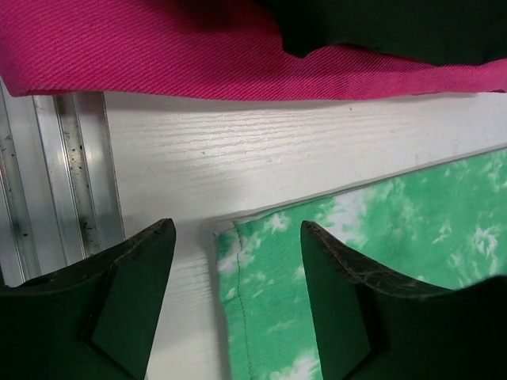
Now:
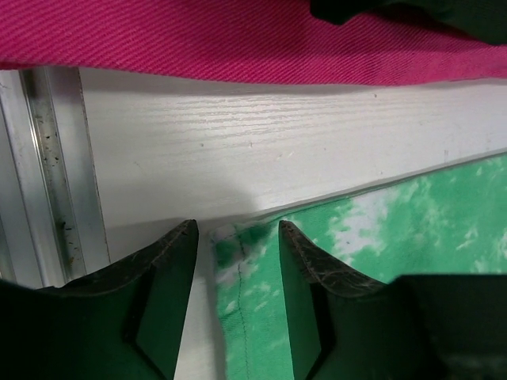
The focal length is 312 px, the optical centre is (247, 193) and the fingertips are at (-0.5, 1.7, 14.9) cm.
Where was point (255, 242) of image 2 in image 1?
[251, 235]
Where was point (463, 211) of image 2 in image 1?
[436, 209]
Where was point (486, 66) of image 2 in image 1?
[438, 82]
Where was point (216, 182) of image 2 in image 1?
[216, 184]
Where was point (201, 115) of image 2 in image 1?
[203, 128]
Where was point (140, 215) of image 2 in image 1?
[152, 214]
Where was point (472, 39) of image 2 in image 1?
[421, 61]
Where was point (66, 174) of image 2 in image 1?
[89, 181]
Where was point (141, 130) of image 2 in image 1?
[153, 141]
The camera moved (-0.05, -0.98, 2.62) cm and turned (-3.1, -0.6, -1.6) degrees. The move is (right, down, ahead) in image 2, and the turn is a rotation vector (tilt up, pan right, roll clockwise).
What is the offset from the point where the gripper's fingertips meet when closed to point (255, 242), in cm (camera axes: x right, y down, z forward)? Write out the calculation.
In image 1: (251, 235)
Lens distortion: small
With the camera's turn undone = (251, 235) rotated by (3.1, 0.6, 1.6) degrees = (253, 218)
Parallax in y = 218 - 242 = -24 px
Pixels from centre = 218 - 193 = 25 px
Depth = (focal length · move down - pixels from centre · move ahead) / parallax = (312 · (-0.98) - 25 · 2.62) / (-24) = (-305.76 - 65.5) / (-24) = -371.26 / (-24) = 15.5 cm
Right of the camera = (x - centre x) · depth / focal length = (255 - 247) · 15.5 / 312 = 0.4 cm
Down from the camera = (y - centre y) · depth / focal length = (242 - 193) · 15.5 / 312 = 2.4 cm
Offset = (right, down, depth) - fingertips = (0.4, 2.4, 15.5) - (-0.5, 1.7, 14.9) = (0.9, 0.7, 0.6) cm
Between the fingers? yes
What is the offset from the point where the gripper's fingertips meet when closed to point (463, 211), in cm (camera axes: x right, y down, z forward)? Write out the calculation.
In image 1: (436, 209)
Lens distortion: small
With the camera's turn undone = (436, 209) rotated by (3.1, 0.6, 1.6) degrees = (440, 197)
Parallax in x = 440 - 463 = -23 px
Pixels from centre = 440 - 247 = 193 px
Depth = (focal length · move right - pixels from centre · move ahead) / parallax = (312 · (-0.05) - 193 · 2.62) / (-23) = (-15.6 - 505.66) / (-23) = -521.26 / (-23) = 22.7 cm
Right of the camera ≈ 15.9 cm
Down from the camera ≈ 1.4 cm
Offset = (right, down, depth) - fingertips = (15.9, 1.4, 22.7) - (-0.5, 1.7, 14.9) = (16.4, -0.3, 7.8) cm
Between the fingers? no
